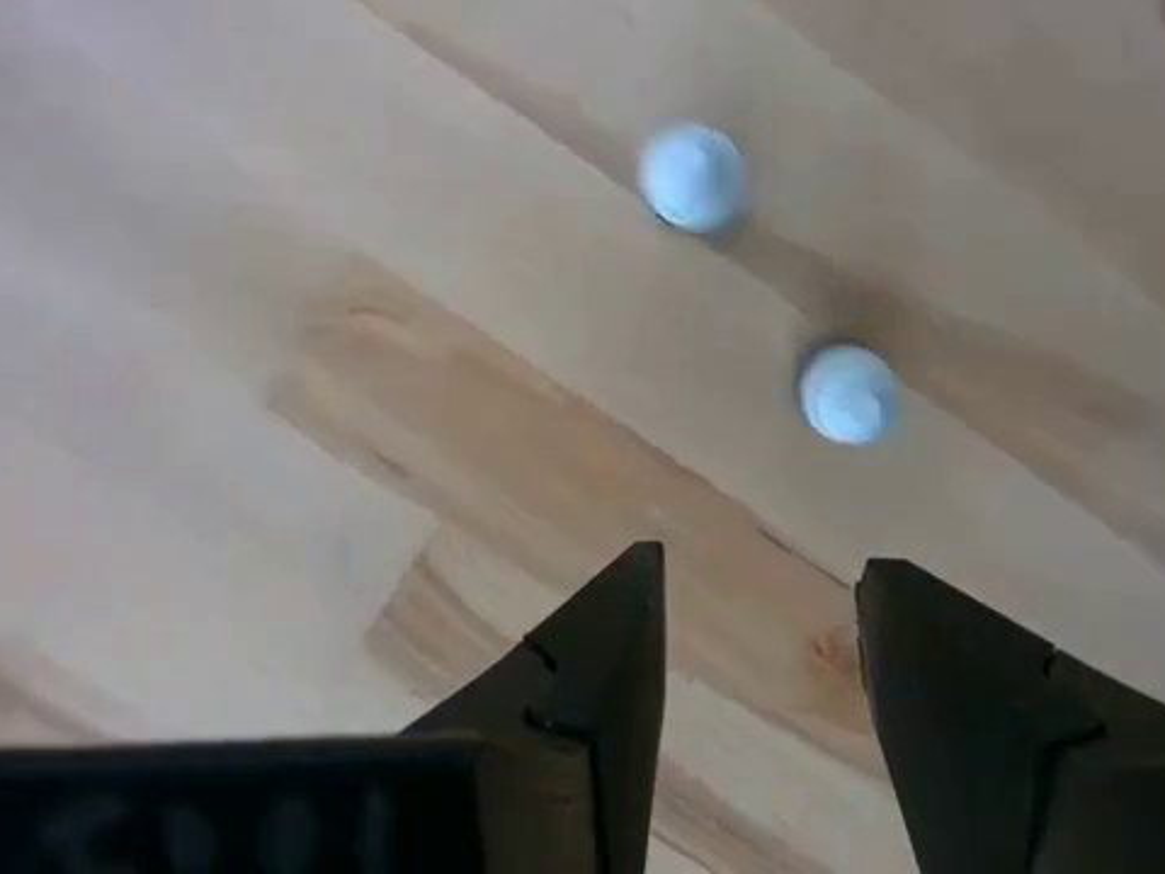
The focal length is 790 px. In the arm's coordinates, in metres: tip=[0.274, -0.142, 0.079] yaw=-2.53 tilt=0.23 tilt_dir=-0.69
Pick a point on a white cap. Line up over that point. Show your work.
White cap: pixel (848, 389)
Where the gripper would land: (766, 486)
Error right in the picture: about 0.014 m
Error up in the picture: about 0.025 m
Picture right, in the arm's axes = (cos(yaw), sin(yaw)) = (cos(-2.53), sin(-2.53)) = (-0.819, -0.574)
Picture up, in the arm's axes = (-sin(yaw), cos(yaw)) = (0.574, -0.819)
Move = error right * picture right + error up * picture up = 0.014 * (-0.819, -0.574) + 0.025 * (0.574, -0.819) = (0.003, -0.029) m
Goal = tip + move = (0.274, -0.142) + (0.003, -0.029) = (0.277, -0.171) m
Distance to move = sqrt(0.003^2 + (-0.029)^2) = 0.029 m
Lined up to begin with (within 0.02 m)? 0.029 >= 0.02, so no
